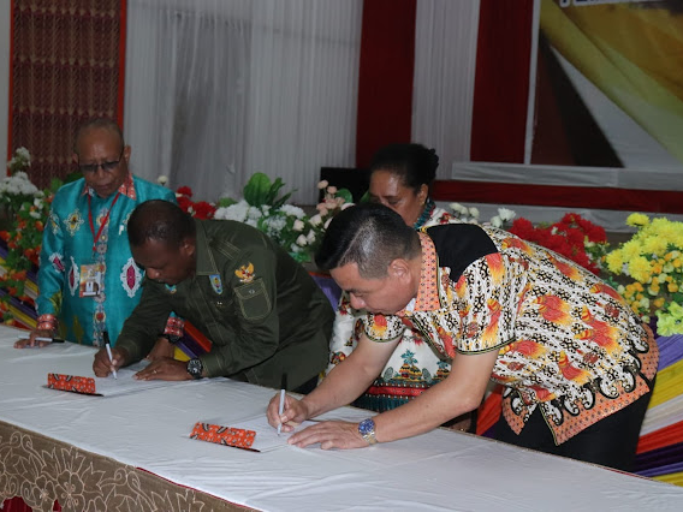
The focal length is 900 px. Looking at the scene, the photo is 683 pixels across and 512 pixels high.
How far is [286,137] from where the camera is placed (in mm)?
10960

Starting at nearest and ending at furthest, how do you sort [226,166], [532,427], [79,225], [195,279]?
[532,427], [195,279], [79,225], [226,166]

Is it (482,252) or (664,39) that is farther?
(664,39)

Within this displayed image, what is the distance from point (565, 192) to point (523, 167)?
0.80 metres

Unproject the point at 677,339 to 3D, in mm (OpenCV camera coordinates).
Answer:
(989, 246, 2616)

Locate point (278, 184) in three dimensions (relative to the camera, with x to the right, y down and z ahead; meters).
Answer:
(-0.28, -0.32, 3.97)

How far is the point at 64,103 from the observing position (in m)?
8.49

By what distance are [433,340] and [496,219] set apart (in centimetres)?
174

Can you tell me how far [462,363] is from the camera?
1656 millimetres

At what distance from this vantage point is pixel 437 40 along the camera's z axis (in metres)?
11.9

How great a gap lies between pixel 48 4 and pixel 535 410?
295 inches

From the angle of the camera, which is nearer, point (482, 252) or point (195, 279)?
point (482, 252)

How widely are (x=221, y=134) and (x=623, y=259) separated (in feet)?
26.1

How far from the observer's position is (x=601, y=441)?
1873mm

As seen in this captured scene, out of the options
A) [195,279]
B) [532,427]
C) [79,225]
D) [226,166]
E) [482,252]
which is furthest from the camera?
[226,166]

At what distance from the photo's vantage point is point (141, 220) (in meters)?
2.24

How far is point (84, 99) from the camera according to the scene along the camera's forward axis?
28.4 feet

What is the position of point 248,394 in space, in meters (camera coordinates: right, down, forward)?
(-0.23, 0.34, 2.23)

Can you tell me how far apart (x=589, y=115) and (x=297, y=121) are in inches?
142

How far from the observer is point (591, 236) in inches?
129

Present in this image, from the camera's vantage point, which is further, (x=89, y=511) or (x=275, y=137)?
(x=275, y=137)

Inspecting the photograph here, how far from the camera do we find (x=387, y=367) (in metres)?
2.58

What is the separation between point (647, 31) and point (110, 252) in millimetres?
9243
